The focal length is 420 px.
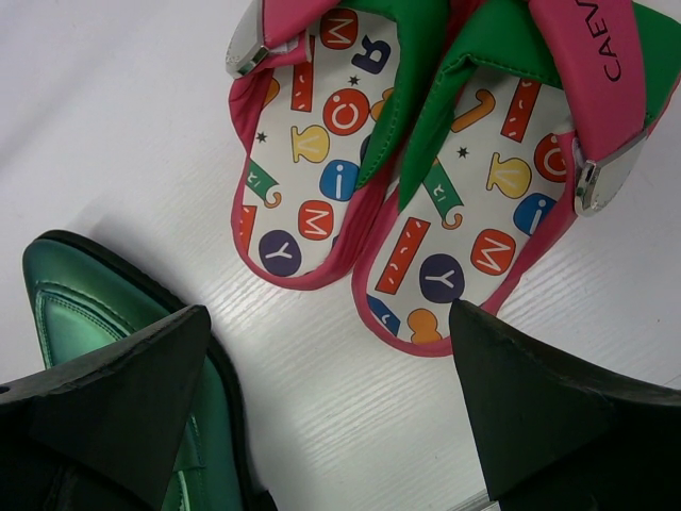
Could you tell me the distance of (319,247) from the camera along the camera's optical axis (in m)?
0.234

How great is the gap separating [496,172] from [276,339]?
0.173m

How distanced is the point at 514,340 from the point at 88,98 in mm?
324

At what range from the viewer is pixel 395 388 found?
272 millimetres

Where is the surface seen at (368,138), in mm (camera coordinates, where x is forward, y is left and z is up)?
(224, -14, 64)

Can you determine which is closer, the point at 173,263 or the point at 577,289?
the point at 577,289

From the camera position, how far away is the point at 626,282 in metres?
0.240

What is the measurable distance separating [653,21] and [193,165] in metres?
0.261

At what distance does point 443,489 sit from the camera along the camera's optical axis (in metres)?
0.271

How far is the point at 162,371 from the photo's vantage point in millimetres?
111

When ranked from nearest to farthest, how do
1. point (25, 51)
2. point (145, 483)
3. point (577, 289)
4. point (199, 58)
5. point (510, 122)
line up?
point (145, 483), point (510, 122), point (577, 289), point (199, 58), point (25, 51)

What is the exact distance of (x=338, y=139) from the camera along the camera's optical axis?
0.748 feet

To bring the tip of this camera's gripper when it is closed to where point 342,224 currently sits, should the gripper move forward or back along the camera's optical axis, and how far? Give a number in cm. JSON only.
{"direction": "forward", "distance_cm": 8.1}

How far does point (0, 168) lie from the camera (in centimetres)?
31.5

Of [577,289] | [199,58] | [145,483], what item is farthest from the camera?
[199,58]

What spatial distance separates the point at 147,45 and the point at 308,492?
0.327 meters

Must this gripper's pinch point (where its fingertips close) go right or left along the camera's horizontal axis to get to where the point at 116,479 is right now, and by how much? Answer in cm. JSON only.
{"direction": "left", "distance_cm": 4.3}

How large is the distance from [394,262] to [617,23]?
0.137 m

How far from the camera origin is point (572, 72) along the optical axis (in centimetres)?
15.5

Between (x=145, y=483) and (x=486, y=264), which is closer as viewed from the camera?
(x=145, y=483)

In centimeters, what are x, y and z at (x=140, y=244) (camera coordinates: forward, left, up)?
(29.8, 14.3, 1.0)

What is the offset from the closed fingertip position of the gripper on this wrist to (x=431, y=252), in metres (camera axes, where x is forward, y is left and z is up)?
(0.073, -0.052, 0.022)

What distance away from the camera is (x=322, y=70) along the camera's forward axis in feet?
0.755

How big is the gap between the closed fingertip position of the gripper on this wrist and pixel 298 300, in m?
0.132

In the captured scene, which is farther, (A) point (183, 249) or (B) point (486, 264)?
(A) point (183, 249)

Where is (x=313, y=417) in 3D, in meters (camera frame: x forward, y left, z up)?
(0.284, 0.020, -0.108)

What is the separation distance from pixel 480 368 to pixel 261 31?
0.171 m
